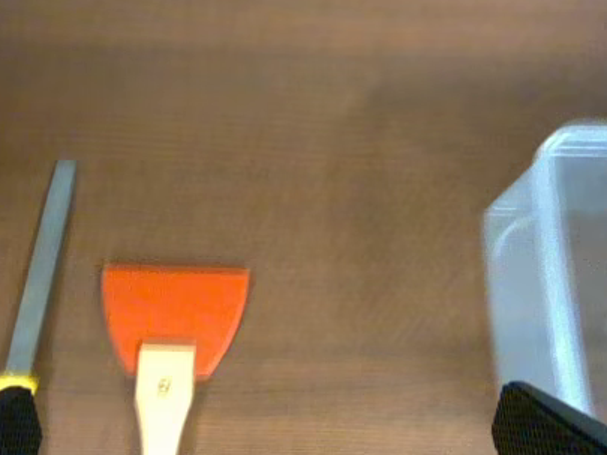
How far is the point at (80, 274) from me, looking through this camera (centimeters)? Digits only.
31.9

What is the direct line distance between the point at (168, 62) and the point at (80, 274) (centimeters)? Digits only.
17.6

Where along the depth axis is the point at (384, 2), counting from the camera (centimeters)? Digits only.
40.8

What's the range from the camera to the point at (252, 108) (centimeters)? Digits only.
36.8

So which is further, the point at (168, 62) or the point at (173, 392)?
point at (168, 62)

